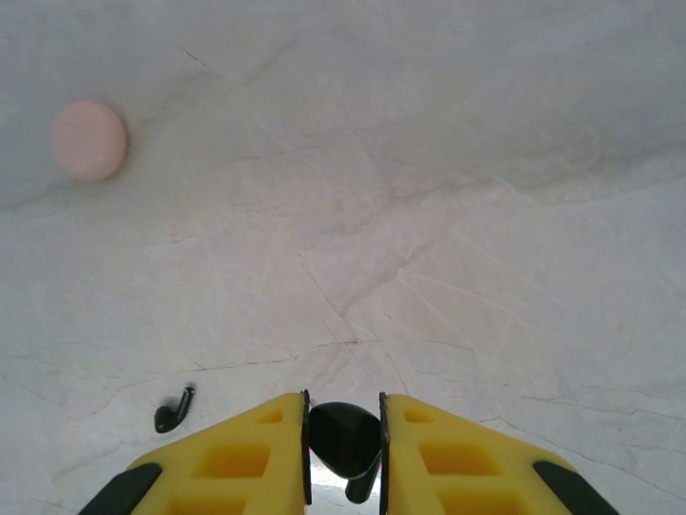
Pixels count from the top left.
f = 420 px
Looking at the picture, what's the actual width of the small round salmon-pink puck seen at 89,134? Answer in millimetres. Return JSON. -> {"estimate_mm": 47}
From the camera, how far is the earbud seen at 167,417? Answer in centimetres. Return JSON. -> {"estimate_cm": 25.6}
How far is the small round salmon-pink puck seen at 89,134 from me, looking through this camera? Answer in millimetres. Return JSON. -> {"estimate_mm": 256}
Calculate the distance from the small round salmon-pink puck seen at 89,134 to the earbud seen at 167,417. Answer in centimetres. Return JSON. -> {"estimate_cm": 18.0}
